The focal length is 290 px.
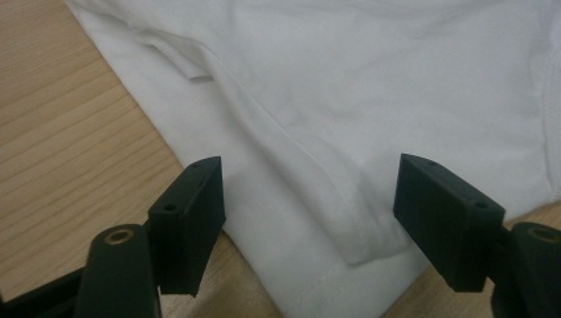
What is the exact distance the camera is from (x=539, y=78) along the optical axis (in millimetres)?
137

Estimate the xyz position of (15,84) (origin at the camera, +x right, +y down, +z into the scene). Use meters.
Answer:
(-0.128, -0.036, 0.137)

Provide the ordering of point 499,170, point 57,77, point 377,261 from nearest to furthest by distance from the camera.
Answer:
point 377,261, point 499,170, point 57,77

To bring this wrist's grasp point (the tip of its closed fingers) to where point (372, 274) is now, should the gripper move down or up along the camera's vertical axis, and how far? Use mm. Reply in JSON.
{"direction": "down", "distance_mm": 30}

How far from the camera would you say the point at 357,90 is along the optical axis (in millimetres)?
133

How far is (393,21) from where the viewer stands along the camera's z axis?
0.505 feet

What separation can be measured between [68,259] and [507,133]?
181 mm

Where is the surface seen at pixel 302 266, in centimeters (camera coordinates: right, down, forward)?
(0.7, 3.7, 9.9)

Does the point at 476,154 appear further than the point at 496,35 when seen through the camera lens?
No

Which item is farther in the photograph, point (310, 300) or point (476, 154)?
point (476, 154)

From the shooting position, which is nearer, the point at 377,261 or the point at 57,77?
the point at 377,261

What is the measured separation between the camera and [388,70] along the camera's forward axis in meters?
0.14

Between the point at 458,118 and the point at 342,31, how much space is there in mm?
72

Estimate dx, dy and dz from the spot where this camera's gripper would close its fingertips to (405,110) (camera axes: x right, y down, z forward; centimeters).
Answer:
(4.6, -2.9, 1.5)

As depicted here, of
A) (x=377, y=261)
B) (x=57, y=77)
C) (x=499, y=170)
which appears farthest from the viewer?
(x=57, y=77)

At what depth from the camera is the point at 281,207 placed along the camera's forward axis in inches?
3.72

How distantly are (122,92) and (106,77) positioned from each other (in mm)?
14

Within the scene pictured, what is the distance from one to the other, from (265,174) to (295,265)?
0.03 metres

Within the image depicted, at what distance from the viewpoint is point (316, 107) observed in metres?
0.12

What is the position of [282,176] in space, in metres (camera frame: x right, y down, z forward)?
(0.001, 0.006, 0.097)

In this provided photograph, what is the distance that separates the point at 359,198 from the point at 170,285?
0.196 feet

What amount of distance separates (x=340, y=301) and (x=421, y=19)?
148 mm

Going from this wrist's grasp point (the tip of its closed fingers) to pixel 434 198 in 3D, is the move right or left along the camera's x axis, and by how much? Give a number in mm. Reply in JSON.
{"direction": "right", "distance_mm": 31}

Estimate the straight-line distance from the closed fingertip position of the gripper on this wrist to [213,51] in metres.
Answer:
0.07

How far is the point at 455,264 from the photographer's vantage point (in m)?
0.07

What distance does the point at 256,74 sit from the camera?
130mm

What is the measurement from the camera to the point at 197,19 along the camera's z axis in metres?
0.14
